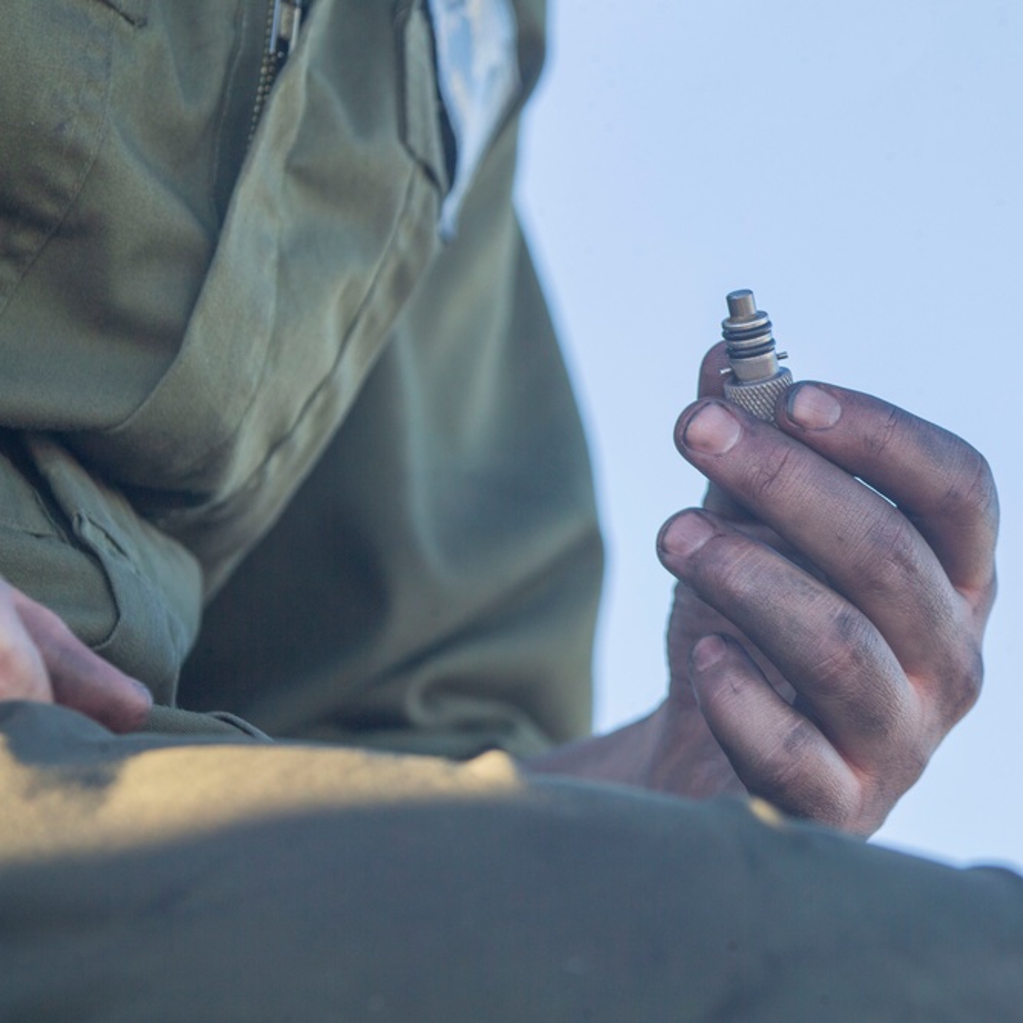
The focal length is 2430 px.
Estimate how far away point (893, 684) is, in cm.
52.4
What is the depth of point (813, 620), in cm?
51.5
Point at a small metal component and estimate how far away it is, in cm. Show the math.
Position in the image: (752, 358)
Opposite edges: (740, 290), (764, 421)
Apparent span = √((764 − 740)² + (421 − 290)²) = 133 px
True span ≈ 2.8 cm
Distance from the camera = focal length × true span / apparent span = 2430 × 2.8 / 133 = 51.2 cm
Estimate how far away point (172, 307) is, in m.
0.543
